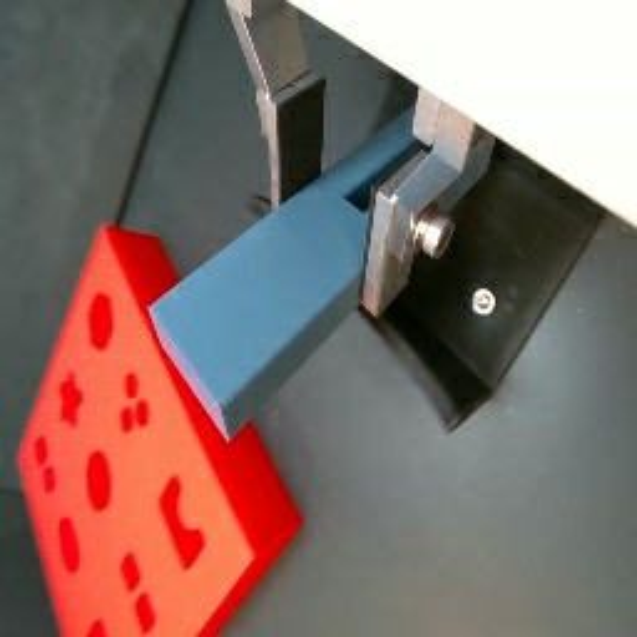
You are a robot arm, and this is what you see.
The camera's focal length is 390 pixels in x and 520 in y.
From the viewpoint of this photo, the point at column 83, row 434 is 0.324 m away.
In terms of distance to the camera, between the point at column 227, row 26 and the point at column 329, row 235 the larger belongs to the point at column 227, row 26.
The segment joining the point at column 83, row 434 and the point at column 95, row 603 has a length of 0.101 m.
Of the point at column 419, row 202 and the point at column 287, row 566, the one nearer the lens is the point at column 419, row 202.
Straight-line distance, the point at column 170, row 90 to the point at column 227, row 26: 0.074 m.
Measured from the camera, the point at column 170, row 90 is 0.345 m away.
